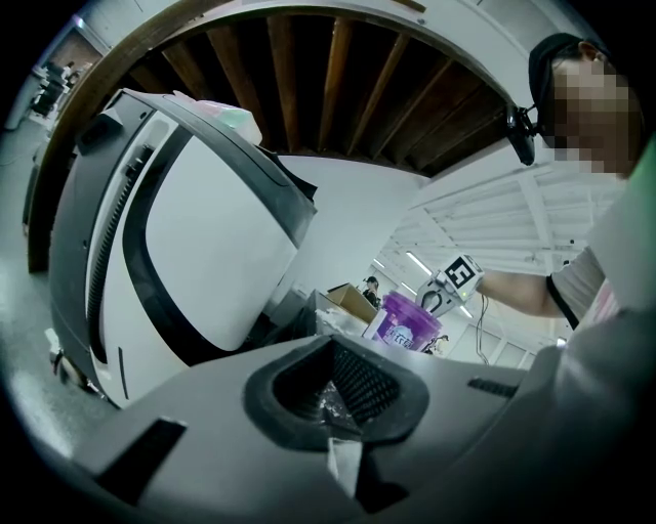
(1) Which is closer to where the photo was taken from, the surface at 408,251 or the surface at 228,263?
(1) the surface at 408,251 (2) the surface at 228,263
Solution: 2
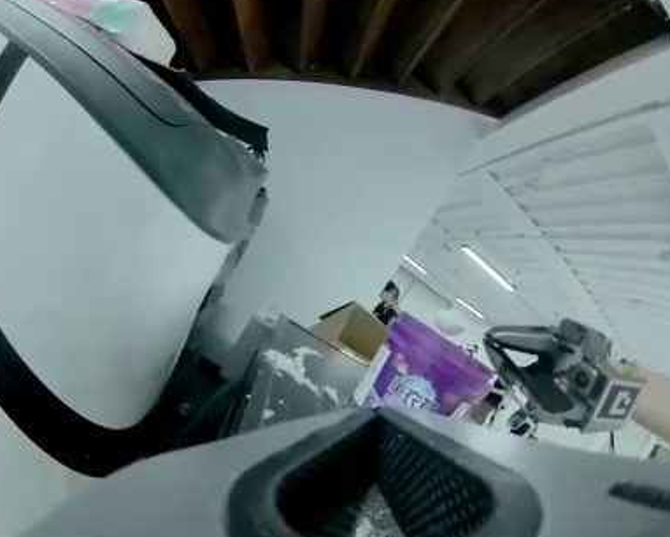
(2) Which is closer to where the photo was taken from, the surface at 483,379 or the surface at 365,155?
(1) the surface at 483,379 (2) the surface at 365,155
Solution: 1
